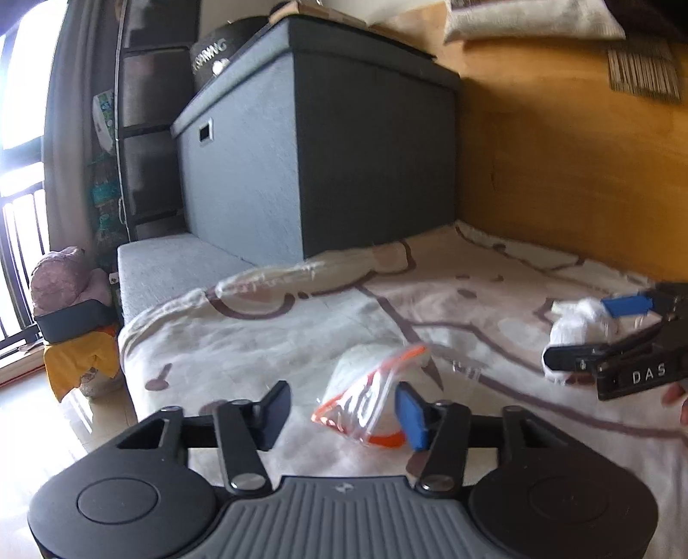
camera to the zip bag near (366, 398) longer than camera to the point at (445, 58)?
no

camera to the point at (311, 387) longer than camera to the point at (401, 380)?
yes

camera to the point at (332, 333) longer than camera to the point at (476, 408)?
yes

camera to the point at (262, 124) longer than camera to the point at (446, 230)?
no

I want to know how far the point at (311, 387) is from the zip bag near (366, 398).
I get 7.7cm.

